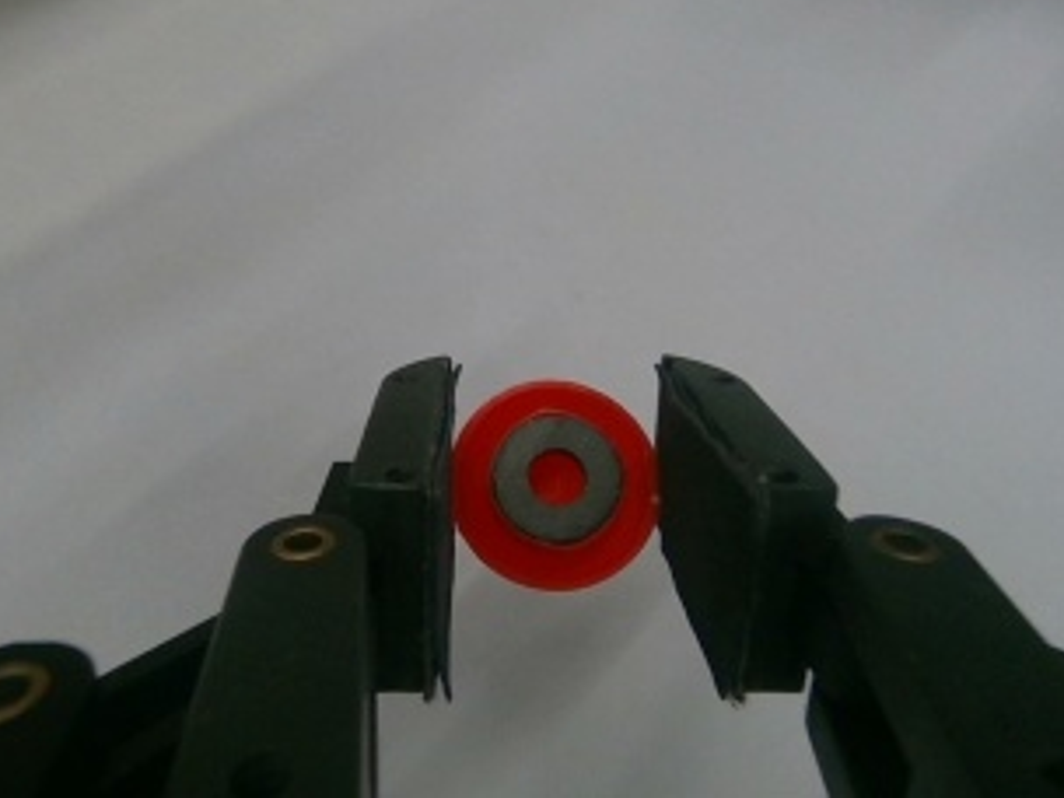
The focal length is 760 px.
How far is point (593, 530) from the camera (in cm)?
9.0
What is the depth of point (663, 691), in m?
0.135
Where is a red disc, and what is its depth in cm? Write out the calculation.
Position in the image: (544, 565)
Endpoints: (553, 383), (553, 589)
Size in the image = 589 - 383 = 206 px
Real size ≈ 2.5 cm
Distance = focal length * real size / size in the image = 760 * 2.5 / 206 = 9.2 cm
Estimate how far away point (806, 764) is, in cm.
13.1
